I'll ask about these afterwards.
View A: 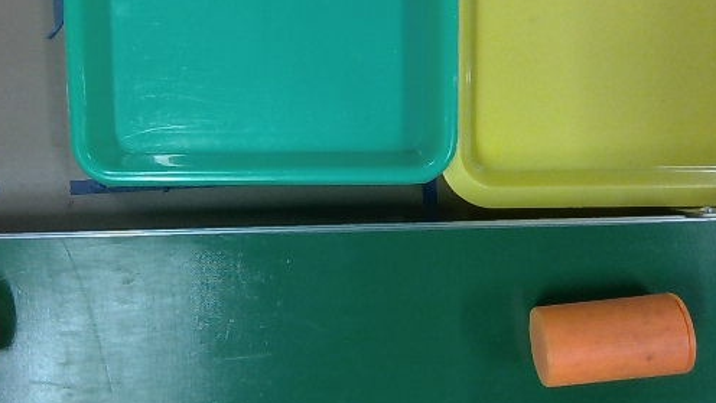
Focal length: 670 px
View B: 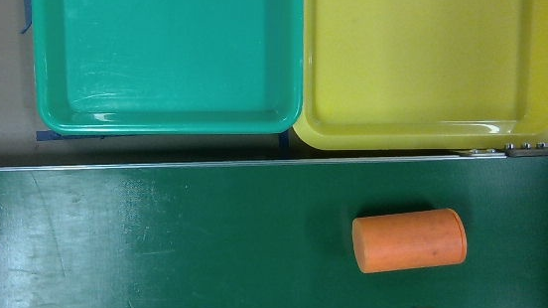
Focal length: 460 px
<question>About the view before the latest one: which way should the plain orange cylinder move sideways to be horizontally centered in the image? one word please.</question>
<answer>Left.</answer>
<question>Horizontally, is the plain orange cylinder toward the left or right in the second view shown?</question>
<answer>Right.</answer>
